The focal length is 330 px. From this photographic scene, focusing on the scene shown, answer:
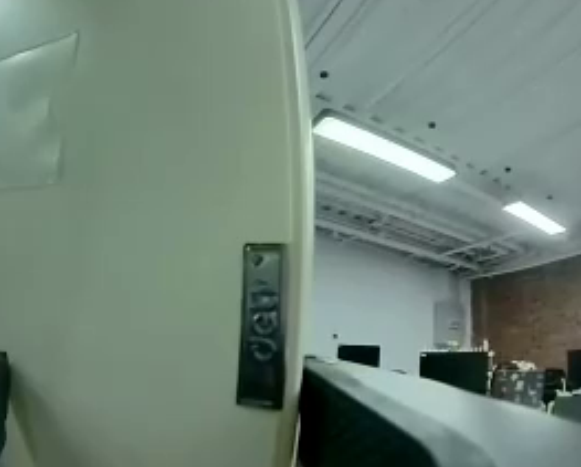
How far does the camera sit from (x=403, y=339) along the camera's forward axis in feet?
19.326

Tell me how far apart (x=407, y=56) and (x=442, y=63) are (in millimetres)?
283

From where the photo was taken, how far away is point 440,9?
194.7 cm

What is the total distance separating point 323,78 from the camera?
250.5 cm

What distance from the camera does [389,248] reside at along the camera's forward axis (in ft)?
19.975

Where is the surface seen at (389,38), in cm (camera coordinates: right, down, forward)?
(75.6, -126.3, 217.1)

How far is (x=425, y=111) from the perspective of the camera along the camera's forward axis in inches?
113.67

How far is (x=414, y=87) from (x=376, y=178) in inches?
57.98

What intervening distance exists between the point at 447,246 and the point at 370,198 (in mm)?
2625

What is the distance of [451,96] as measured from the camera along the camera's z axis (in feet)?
8.835

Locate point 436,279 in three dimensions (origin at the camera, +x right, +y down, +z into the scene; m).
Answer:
(2.732, 0.878, 6.637)

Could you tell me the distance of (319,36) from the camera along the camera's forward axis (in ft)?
6.948

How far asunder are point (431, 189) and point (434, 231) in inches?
56.56

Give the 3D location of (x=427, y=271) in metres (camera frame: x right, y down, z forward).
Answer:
(2.522, 0.703, 6.545)

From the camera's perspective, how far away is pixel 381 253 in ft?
19.679

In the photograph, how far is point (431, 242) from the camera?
601.5cm
